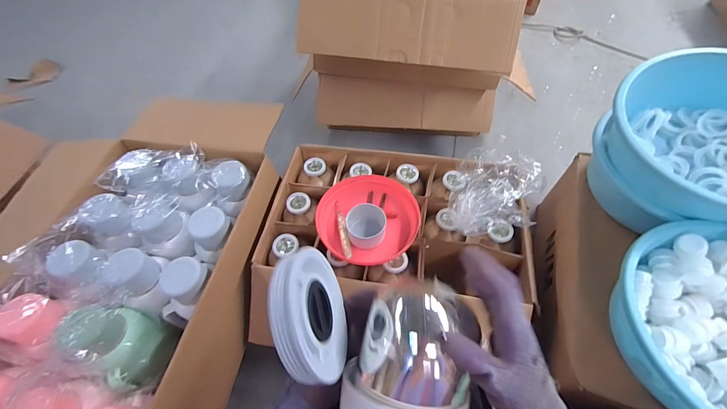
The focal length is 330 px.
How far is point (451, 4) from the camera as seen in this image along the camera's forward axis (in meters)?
0.825

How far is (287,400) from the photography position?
14.18 inches

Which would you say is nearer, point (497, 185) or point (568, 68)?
point (497, 185)

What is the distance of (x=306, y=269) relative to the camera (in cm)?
32.7

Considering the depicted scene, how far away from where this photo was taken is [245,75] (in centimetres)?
153.5

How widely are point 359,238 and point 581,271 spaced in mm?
476

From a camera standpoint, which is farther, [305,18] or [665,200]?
[305,18]

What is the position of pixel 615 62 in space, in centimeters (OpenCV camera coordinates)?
(113.4, -64.0, 148.1)

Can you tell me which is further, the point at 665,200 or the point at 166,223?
the point at 166,223

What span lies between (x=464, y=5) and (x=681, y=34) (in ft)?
5.017

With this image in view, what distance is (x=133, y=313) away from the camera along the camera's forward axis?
2.213 ft

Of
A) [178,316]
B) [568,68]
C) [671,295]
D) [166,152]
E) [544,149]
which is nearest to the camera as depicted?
[671,295]

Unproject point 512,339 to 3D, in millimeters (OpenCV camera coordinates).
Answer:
(125, 113, 276)

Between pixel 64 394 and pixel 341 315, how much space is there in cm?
52.5

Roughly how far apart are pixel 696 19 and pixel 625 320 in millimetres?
1984

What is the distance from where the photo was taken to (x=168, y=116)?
93.9 centimetres

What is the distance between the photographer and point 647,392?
1.793 ft

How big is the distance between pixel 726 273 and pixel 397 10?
863 millimetres

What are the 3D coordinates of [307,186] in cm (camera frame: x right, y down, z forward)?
(-15.2, -4.9, 89.1)

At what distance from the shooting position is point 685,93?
0.700m

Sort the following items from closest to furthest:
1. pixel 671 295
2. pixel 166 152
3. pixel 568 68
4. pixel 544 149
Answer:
pixel 671 295 → pixel 166 152 → pixel 544 149 → pixel 568 68

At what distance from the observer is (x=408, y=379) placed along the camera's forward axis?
0.317m

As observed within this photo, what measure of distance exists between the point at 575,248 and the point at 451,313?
1.827 feet
